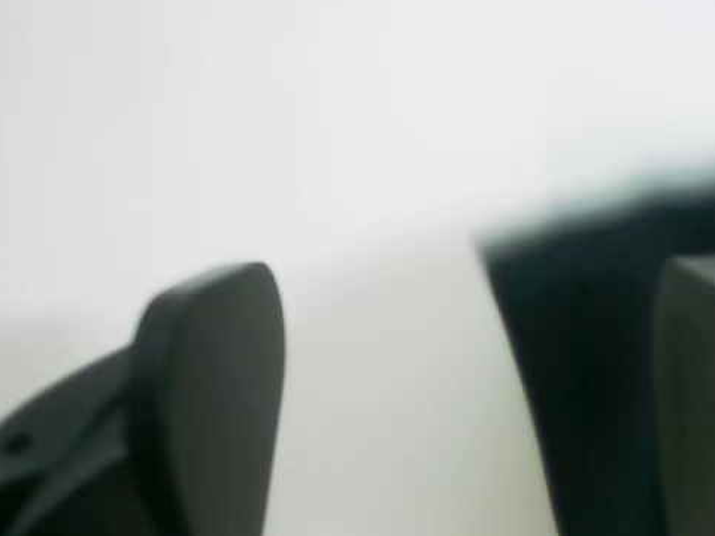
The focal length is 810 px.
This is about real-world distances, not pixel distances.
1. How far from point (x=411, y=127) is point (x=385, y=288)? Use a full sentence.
The direct distance between point (x=385, y=288) and point (x=411, y=127) works out to 0.036 m.
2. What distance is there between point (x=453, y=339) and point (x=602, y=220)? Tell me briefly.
The distance from point (x=453, y=339) to point (x=602, y=220) is 0.042 m.
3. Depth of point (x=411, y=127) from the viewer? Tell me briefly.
The camera is separated from point (x=411, y=127) by 0.186 m.
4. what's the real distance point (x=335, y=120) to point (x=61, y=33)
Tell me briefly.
The distance separating point (x=335, y=120) and point (x=61, y=33) is roughly 0.080 m.
